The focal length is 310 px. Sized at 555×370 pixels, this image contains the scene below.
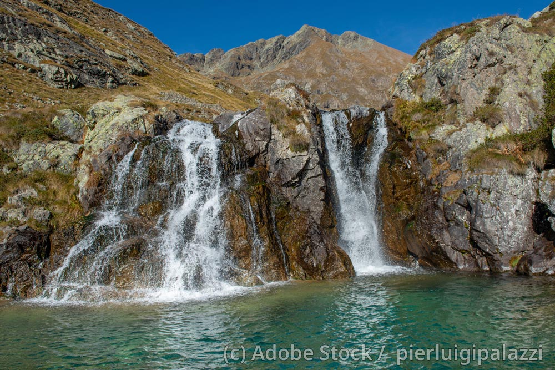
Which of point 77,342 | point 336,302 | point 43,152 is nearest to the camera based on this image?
point 77,342

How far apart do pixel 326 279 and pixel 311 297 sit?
407 cm

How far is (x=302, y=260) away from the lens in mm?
19016

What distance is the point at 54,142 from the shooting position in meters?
23.8

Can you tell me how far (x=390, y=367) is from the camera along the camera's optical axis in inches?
304

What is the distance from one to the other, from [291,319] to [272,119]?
52.2 ft

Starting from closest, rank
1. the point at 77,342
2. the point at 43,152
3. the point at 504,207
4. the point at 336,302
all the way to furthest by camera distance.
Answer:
the point at 77,342, the point at 336,302, the point at 504,207, the point at 43,152

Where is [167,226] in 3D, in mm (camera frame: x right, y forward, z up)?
(-6807, 19453, -2537)

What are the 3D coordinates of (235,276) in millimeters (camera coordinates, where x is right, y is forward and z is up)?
(-2354, 17688, -5144)

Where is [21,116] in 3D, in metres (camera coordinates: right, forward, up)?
(-20.52, 25.28, 5.53)

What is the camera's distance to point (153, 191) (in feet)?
68.8

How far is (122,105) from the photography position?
27484 millimetres

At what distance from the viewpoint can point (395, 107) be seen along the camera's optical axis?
27516mm

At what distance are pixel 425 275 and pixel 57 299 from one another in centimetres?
1945

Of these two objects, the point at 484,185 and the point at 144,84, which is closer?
the point at 484,185

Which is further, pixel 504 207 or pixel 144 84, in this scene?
pixel 144 84

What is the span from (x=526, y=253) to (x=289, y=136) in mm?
15892

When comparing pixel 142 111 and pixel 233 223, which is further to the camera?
pixel 142 111

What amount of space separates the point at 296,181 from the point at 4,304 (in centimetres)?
1703

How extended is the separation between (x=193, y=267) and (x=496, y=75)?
25108 millimetres

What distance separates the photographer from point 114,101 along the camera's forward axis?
2788 cm

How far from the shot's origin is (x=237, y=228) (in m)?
19.3

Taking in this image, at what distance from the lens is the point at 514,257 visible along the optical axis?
57.8 feet
